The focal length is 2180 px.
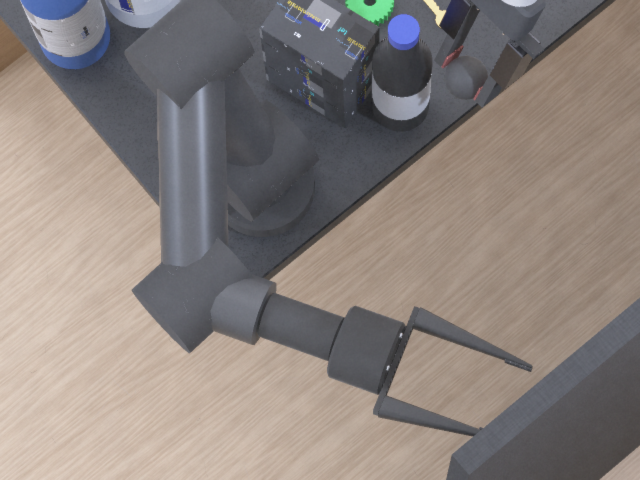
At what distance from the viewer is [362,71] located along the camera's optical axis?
2.199 metres

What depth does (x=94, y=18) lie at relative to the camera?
7.292 ft

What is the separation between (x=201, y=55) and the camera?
6.597ft

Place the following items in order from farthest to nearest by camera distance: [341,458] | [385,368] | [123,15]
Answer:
[341,458]
[123,15]
[385,368]

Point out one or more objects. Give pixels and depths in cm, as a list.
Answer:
- box (320, 55): 214.3 cm
- bottle (401, 76): 213.6 cm

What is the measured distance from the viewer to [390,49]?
2.102 m

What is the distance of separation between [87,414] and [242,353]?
24.1 centimetres

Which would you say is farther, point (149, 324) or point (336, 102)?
point (149, 324)

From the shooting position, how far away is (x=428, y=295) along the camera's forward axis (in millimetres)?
3184

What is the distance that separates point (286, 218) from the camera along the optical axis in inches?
87.84

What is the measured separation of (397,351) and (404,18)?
1.042 feet

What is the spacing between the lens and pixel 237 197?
7.025ft

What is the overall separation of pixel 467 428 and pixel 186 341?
27.4 cm

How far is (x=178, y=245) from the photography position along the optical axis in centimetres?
204.0

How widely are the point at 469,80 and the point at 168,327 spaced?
375mm

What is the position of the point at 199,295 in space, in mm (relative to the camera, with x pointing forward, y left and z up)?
(2033, 112, -52)

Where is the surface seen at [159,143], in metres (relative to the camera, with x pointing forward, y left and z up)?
(2.048, 0.151, 0.091)

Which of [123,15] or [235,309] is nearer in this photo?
[235,309]
